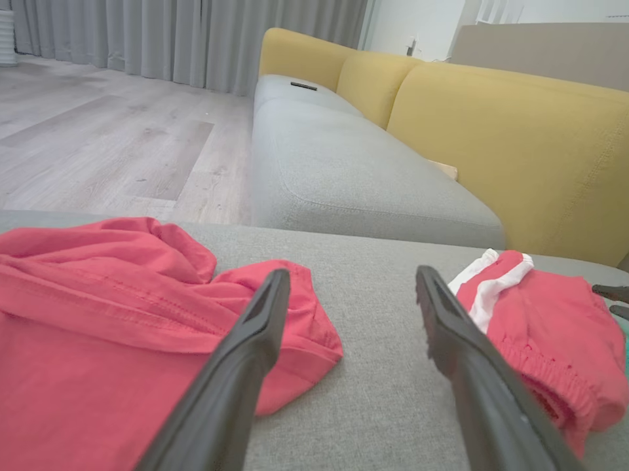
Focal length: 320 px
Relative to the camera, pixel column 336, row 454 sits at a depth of 171 mm.
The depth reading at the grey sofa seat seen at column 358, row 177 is 682 mm.
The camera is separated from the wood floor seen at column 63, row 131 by 1554 mm.
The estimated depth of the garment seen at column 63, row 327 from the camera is 163 mm.
